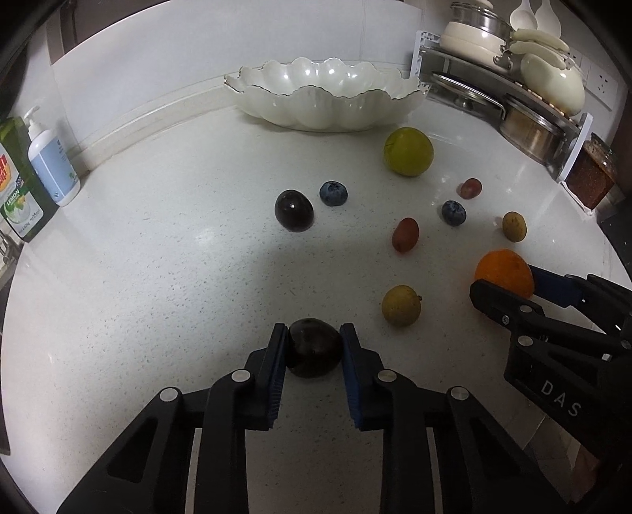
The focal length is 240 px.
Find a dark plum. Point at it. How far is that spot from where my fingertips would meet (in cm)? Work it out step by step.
Where the fingertips would meet: pixel (313, 332), depth ~ 13.1 cm
Dark plum: pixel (292, 207), depth ~ 15.8 cm
Forward = object depth - fingertip depth = 15.8 - 13.1 = 2.7 cm
Right of the fingertips ~ -1.4 cm
Down from the fingertips ~ -7.5 cm
Total distance = sqrt(forward**2 + right**2 + down**2) = sqrt(2.7**2 + (-1.4)**2 + (-7.5)**2) = 8.1 cm
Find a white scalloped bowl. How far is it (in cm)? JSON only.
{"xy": [290, 95], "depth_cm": 19.0}
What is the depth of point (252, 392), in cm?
7.0
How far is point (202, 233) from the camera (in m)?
0.17
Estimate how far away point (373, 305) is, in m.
0.14
